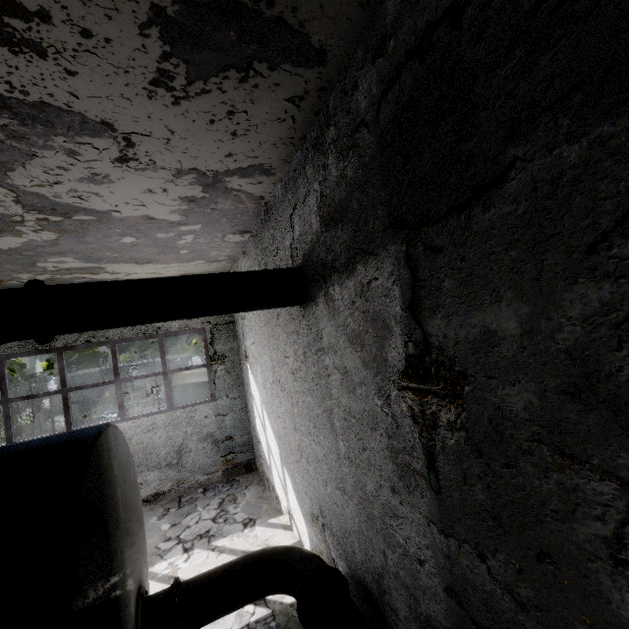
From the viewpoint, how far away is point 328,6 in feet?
7.91

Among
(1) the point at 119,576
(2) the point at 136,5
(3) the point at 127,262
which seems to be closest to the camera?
(2) the point at 136,5

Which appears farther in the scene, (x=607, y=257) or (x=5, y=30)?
(x=5, y=30)

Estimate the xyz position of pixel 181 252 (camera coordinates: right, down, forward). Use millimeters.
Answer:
(-3354, -1572, 7922)

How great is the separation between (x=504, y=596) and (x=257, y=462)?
9.55m

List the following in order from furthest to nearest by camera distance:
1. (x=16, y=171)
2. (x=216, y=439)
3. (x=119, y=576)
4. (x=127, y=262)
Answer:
(x=216, y=439)
(x=127, y=262)
(x=16, y=171)
(x=119, y=576)

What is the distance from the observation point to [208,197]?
521 cm

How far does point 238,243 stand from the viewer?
7.93 m

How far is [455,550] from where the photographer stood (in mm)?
2502

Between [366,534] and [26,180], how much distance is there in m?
6.16

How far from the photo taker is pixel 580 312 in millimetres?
1520

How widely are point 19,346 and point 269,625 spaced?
926cm

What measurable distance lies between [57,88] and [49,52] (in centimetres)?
39

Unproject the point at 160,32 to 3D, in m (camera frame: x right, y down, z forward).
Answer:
(-1.18, -2.16, 2.41)

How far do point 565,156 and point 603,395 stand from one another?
1.14 m

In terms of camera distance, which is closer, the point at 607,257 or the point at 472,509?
the point at 607,257

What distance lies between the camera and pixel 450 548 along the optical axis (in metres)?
2.55

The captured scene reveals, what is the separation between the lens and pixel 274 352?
22.1 feet

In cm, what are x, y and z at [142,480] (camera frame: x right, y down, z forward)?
(-517, 499, 948)

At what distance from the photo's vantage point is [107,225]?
5688mm

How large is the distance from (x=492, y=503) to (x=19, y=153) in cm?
559

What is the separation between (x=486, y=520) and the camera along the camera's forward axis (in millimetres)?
2184
